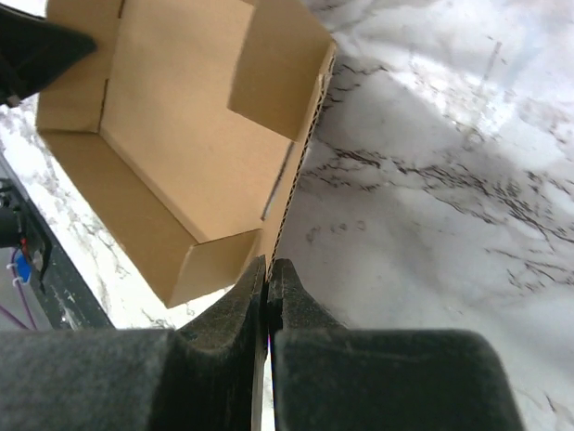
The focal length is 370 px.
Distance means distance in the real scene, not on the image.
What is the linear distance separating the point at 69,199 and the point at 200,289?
33.0 centimetres

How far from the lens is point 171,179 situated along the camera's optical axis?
31.8cm

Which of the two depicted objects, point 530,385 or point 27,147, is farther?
point 27,147

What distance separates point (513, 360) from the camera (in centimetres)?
16.7

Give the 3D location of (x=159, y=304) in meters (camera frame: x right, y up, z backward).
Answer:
(-0.122, -0.085, -0.350)

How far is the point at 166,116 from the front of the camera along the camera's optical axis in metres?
0.316

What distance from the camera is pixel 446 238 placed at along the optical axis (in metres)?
0.182

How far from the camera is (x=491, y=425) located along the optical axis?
0.029 m

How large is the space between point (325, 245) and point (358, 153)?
60 millimetres

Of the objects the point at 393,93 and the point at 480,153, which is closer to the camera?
the point at 480,153

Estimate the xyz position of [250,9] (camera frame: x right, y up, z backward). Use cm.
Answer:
(-2.5, 13.9, -24.7)

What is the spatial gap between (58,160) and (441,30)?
1.060 ft

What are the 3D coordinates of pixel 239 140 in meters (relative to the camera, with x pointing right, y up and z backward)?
(-0.034, 0.053, -0.262)

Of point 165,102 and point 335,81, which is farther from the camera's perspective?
point 165,102

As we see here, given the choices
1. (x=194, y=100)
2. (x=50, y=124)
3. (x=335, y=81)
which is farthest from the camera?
(x=50, y=124)

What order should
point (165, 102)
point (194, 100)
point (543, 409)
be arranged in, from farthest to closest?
point (165, 102), point (194, 100), point (543, 409)

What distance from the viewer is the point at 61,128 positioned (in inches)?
14.28

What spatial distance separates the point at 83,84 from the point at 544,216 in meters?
0.393

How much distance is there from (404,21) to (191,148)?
7.18 inches

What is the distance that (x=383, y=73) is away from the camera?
0.644 feet

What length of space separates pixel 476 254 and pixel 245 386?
15.3cm

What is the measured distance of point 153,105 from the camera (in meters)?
0.327

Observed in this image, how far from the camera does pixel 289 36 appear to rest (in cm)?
16.6
